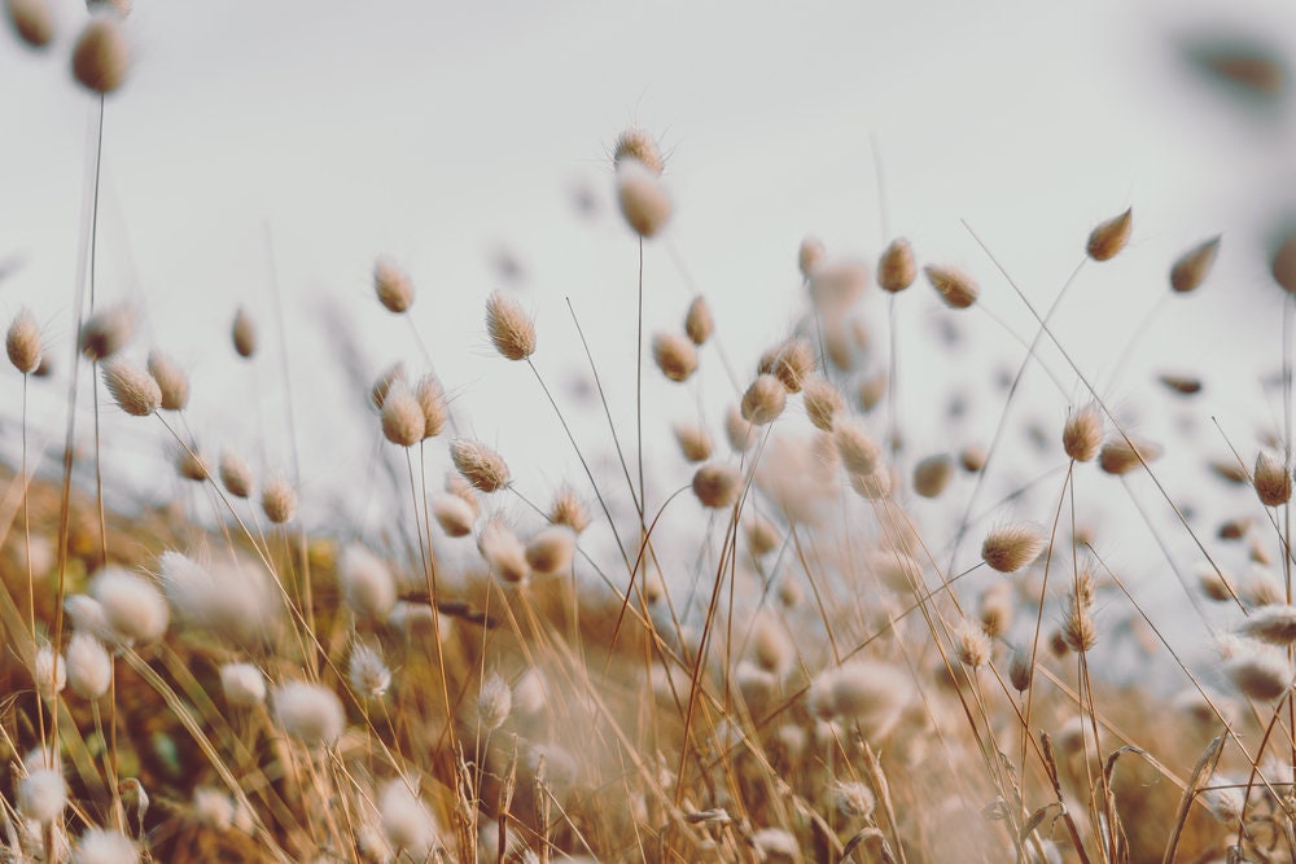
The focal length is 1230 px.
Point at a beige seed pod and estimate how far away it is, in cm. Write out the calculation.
Pixel: (101, 56)
Edge pixels: (99, 92), (105, 16)
Apparent size = sqrt((105 - 99)^2 + (92 - 16)^2) = 76 px
Actual size ≈ 2.6 cm
Distance from the camera = focal length * actual size / apparent size = 1230 * 2.6 / 76 = 42.1 cm
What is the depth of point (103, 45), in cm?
41.5
